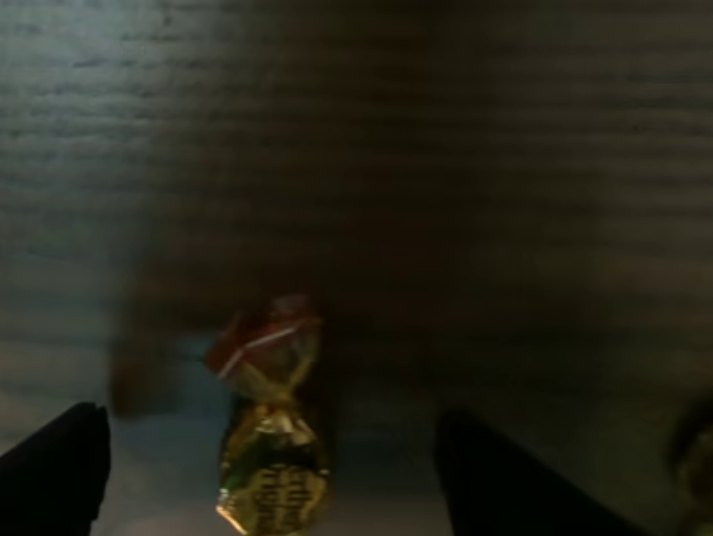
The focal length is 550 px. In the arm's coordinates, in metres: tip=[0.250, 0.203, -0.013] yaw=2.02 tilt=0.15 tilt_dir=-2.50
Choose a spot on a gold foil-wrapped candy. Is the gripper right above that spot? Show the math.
Gold foil-wrapped candy: at (270, 434)
Going straight down, the gripper lands at: (281, 408)
Offset right in the picture ≈ -0.001 m
Offset up in the picture ≈ 0.000 m
Picture right, in the arm's axes = (cos(yaw), sin(yaw)) = (cos(2.02), sin(2.02)) = (-0.434, 0.901)
Picture up, in the arm's axes = (-sin(yaw), cos(yaw)) = (-0.901, -0.434)
Move = offset right · picture right + offset up · picture up = -0.001 · (-0.434, 0.901) + 0.000 · (-0.901, -0.434) = (0.000, -0.001) m
Goal = tip + move = (0.250, 0.203) + (0.000, -0.001) = (0.250, 0.202) m
Distance to move = √(0.000² + (-0.001)²) = 0.001 m
Lined up (within 0.02 m)? 0.001 < 0.02, so yes
